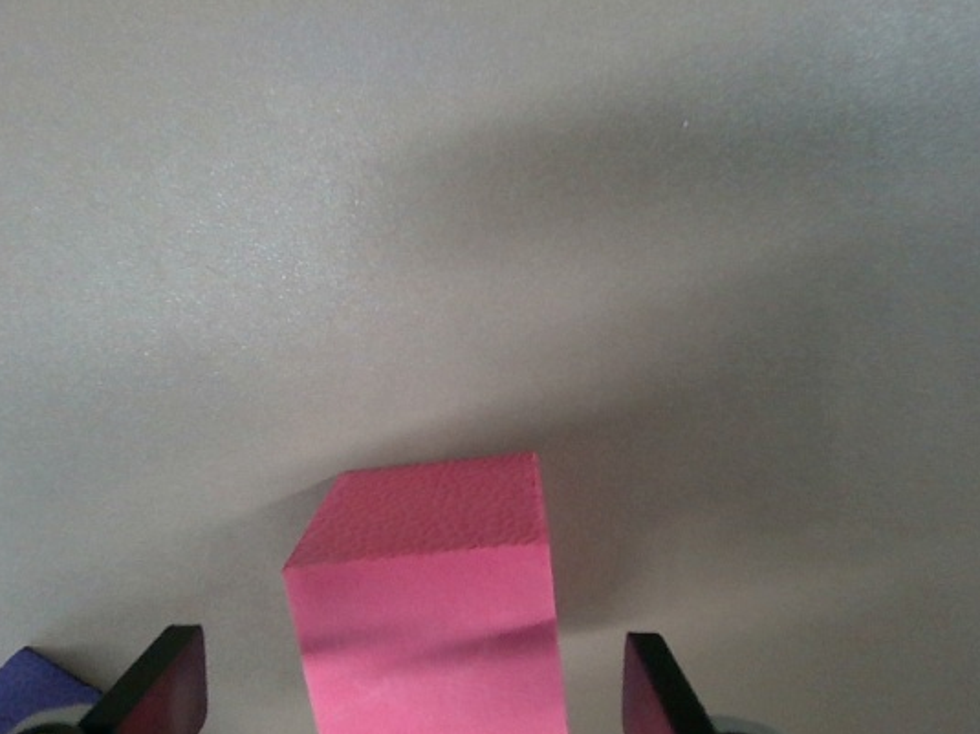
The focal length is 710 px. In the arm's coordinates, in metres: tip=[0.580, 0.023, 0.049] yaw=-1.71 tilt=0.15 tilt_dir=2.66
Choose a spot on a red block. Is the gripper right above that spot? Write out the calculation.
Red block: at (427, 639)
Spot straight below the gripper: (415, 667)
Offset right in the image ≈ 0.003 m
Offset up in the image ≈ 0.008 m
Image right, in the arm's axes = (cos(yaw), sin(yaw)) = (cos(-1.71), sin(-1.71)) = (-0.139, -0.990)
Image up, in the arm's axes = (-sin(yaw), cos(yaw)) = (0.990, -0.139)
Move = offset right × image right + offset up × image up = 0.003 × (-0.139, -0.990) + 0.008 × (0.990, -0.139) = (0.008, -0.004) m
Goal = tip + move = (0.580, 0.023) + (0.008, -0.004) = (0.588, 0.019) m
Length of the move = √(0.008² + (-0.004)²) = 0.009 m
Lined up (within 0.02 m)? 0.009 < 0.02, so yes
